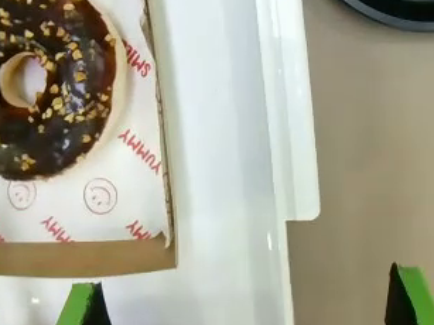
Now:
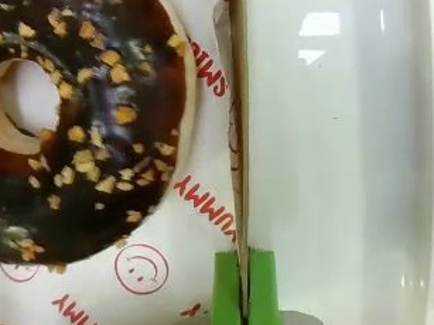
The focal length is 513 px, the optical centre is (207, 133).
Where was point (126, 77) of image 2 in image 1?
[80, 55]
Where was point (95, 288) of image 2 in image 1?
[70, 211]
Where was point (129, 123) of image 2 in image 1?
[82, 80]
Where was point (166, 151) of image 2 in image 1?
[103, 99]
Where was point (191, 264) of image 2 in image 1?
[132, 191]
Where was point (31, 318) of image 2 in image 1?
[27, 235]
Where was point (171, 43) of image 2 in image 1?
[106, 38]
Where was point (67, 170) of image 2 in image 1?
[48, 109]
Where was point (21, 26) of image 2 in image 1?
[26, 31]
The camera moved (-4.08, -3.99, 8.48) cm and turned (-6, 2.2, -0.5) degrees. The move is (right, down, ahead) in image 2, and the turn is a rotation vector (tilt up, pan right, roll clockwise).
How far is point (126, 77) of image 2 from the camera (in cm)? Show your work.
Match in image 1: (80, 55)
Lens distortion: small
Without the rotation = (80, 55) rotated by (6, -2.2, 0.5) degrees = (57, -3)
Disparity in y = -3 − 77 = -80 px
Pixels from centre = -3 − 133 = -136 px
Depth = (focal length × move down − pixels from centre × move ahead) ÷ disparity = (513 × (-3.99) − (-136) × 8.48) ÷ (-80) = (-2046.87 − (-1153.28)) ÷ (-80) = -893.59 ÷ (-80) = 11.2 cm
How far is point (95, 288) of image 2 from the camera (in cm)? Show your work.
Match in image 1: (70, 211)
Lens distortion: too large to triangulate
Estimated depth ≈ 16.4 cm
